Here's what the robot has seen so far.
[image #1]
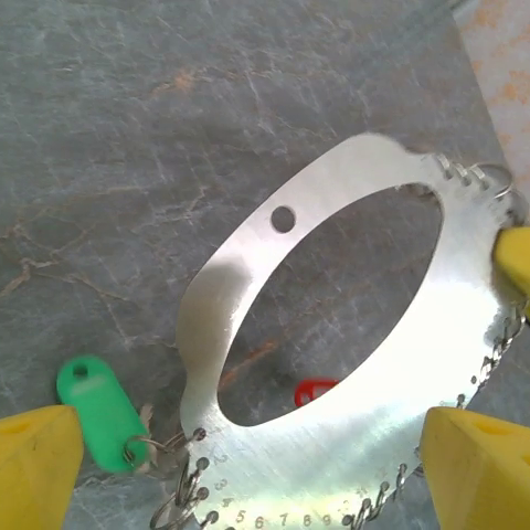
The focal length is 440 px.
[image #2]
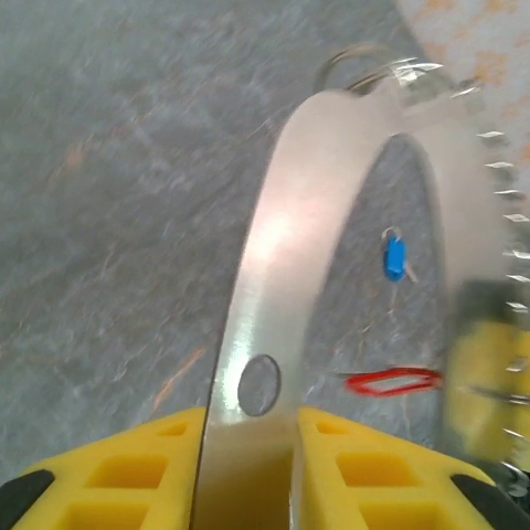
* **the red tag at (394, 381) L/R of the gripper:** Right
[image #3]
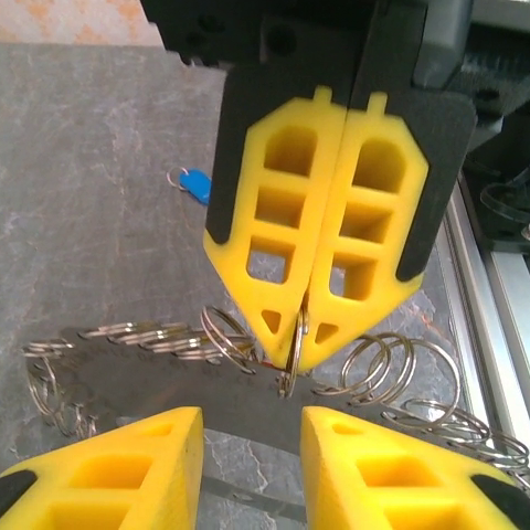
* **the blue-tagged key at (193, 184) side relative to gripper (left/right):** Left
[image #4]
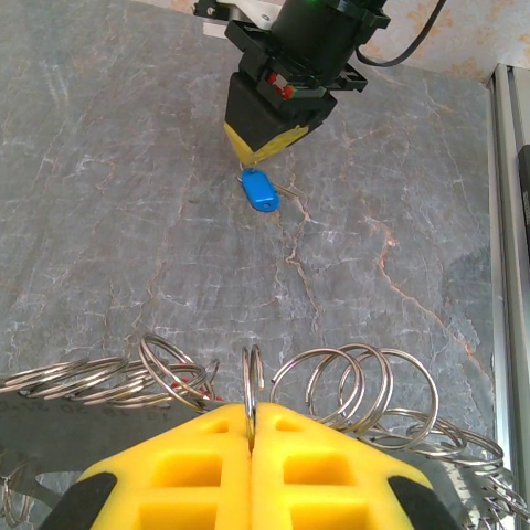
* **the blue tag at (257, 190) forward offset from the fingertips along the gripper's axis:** 26.8 centimeters
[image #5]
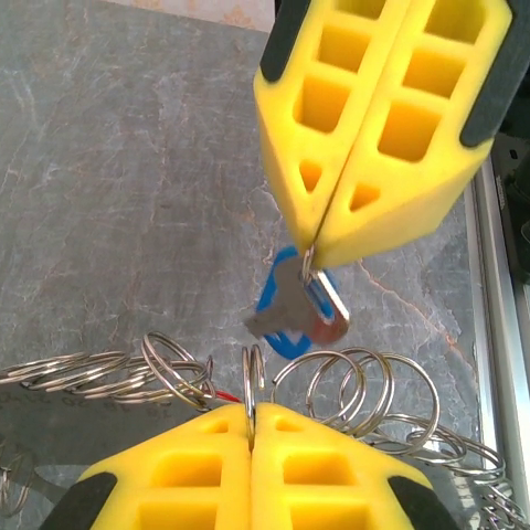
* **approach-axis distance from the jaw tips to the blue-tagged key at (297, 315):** 2.5 centimeters
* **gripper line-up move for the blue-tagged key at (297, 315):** 1.2 centimeters to the right / 1.2 centimeters up
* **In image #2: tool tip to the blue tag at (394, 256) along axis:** 33.3 centimeters
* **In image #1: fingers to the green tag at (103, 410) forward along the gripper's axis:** 5.1 centimeters
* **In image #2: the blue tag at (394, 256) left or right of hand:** Right
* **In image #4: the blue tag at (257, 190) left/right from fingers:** 0.5 centimeters to the right
